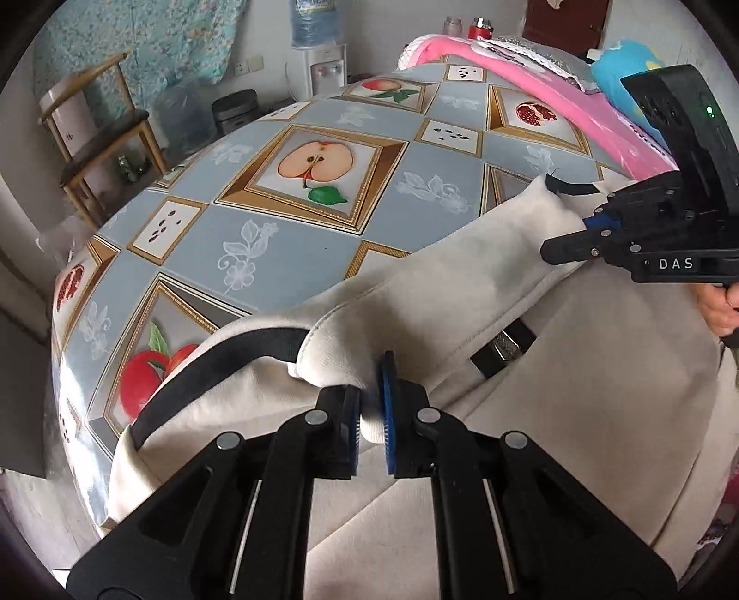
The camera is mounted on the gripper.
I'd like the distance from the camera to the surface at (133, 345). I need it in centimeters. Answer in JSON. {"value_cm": 14.2}
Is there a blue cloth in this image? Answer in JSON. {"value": true}
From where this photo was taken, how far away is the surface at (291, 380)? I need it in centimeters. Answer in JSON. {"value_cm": 12.0}
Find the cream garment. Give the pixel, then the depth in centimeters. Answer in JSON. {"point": [577, 415], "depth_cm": 11.0}
